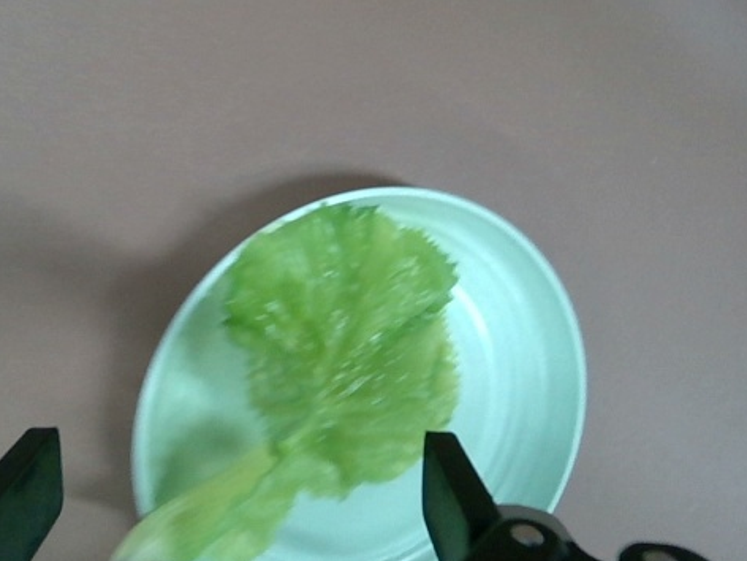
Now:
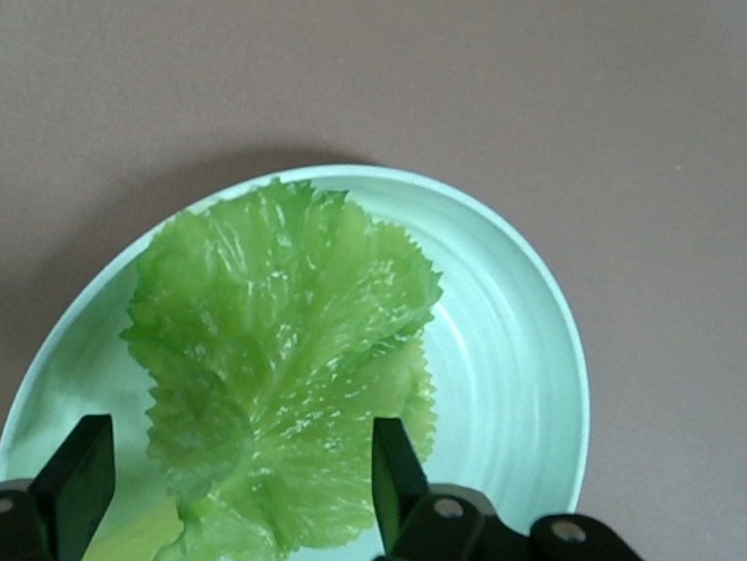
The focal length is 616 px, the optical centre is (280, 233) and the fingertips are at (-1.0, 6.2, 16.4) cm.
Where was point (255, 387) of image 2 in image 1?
[318, 359]
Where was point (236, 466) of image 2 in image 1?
[308, 419]
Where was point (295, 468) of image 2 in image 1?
[350, 420]
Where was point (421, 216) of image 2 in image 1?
[438, 219]
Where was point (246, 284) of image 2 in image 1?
[306, 282]
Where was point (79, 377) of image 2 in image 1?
[193, 356]
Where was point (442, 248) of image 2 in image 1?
[456, 243]
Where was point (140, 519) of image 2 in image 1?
[242, 456]
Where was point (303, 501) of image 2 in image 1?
[358, 446]
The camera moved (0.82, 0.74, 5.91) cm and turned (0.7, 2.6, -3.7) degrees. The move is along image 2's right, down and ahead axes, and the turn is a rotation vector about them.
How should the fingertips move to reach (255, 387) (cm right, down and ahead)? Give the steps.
Same point in image 1: (318, 359)
Lens distortion: small
Corrected for the turn = (318, 359) rotated by (-0.7, -2.6, 3.7) degrees = (282, 368)
Parallax in x = 282 - 255 = 27 px
Pixels from centre = 282 - 280 = 2 px
Depth = (focal length × move right - pixels from centre × move ahead) / parallax = (616 × 0.82 - 2 × 5.91) / 27 = (505.12 - 11.82) / 27 = 493.3 / 27 = 18.3 cm
Right of the camera = (x - centre x) × depth / focal length = (255 - 280) × 18.3 / 616 = -0.7 cm
Down from the camera = (y - centre y) × depth / focal length = (387 - 233) × 18.3 / 616 = 4.6 cm
Offset = (right, down, depth) - fingertips = (-0.7, 4.6, 18.3) - (-1.0, 6.2, 16.4) = (0.3, -1.6, 1.9) cm
If I closed now, would that point be between the fingertips? no
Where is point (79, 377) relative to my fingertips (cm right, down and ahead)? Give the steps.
Same point in image 1: (193, 356)
Lens distortion: small
Corrected for the turn = (193, 356) rotated by (-0.7, -2.6, 3.7) degrees = (156, 358)
Parallax in x = 156 - 79 = 77 px
Pixels from centre = 156 - 280 = -124 px
Depth = (focal length × move right - pixels from centre × move ahead) / parallax = (616 × 0.82 - (-124) × 5.91) / 77 = (505.12 - (-732.84)) / 77 = 1237.96 / 77 = 16.1 cm
Right of the camera = (x - centre x) × depth / focal length = (79 - 280) × 16.1 / 616 = -5.3 cm
Down from the camera = (y - centre y) × depth / focal length = (377 - 233) × 16.1 / 616 = 3.8 cm
Offset = (right, down, depth) - fingertips = (-5.3, 3.8, 16.1) - (-1.0, 6.2, 16.4) = (-4.3, -2.4, -0.3) cm
If I closed now, would that point be between the fingertips? no
